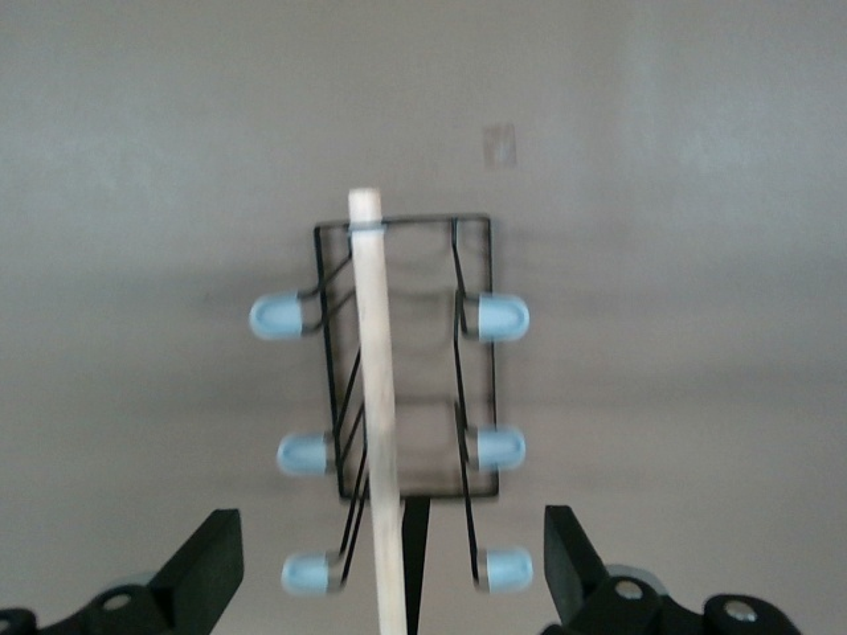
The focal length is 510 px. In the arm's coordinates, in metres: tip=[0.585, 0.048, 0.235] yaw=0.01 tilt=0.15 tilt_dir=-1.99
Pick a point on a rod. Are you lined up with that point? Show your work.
Rod: at (377, 422)
Going straight down, the gripper lands at: (433, 335)
Offset right in the image ≈ -0.015 m
Offset up in the image ≈ 0.006 m, ignoring height (the point only appears below the landing spot because of the viewpoint)
Image right, in the arm's axes = (cos(yaw), sin(yaw)) = (cos(0.01), sin(0.01)) = (1.000, 0.010)
Image up, in the arm's axes = (-sin(yaw), cos(yaw)) = (-0.010, 1.000)
Move = offset right × image right + offset up × image up = -0.015 × (1.000, 0.010) + 0.006 × (-0.010, 1.000) = (-0.015, 0.006) m
New position = tip + move = (0.585, 0.048) + (-0.015, 0.006) = (0.570, 0.054) m
Distance to move = √((-0.015)² + 0.006²) = 0.016 m
Lined up (within 0.02 m)? 0.016 < 0.02, so yes
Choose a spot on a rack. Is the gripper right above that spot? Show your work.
Rack: at (404, 357)
Going straight down, the gripper lands at: (433, 335)
Offset right in the image ≈ -0.022 m
Offset up in the image ≈ -0.018 m
Image right, in the arm's axes = (cos(yaw), sin(yaw)) = (cos(0.01), sin(0.01)) = (1.000, 0.010)
Image up, in the arm's axes = (-sin(yaw), cos(yaw)) = (-0.010, 1.000)
Move = offset right × image right + offset up × image up = -0.022 × (1.000, 0.010) + (-0.018) × (-0.010, 1.000) = (-0.022, -0.018) m
New position = tip + move = (0.585, 0.048) + (-0.022, -0.018) = (0.563, 0.030) m
Distance to move = √((-0.022)² + (-0.018)²) = 0.028 m
Lined up (within 0.02 m)? 0.028 ≥ 0.02, so no
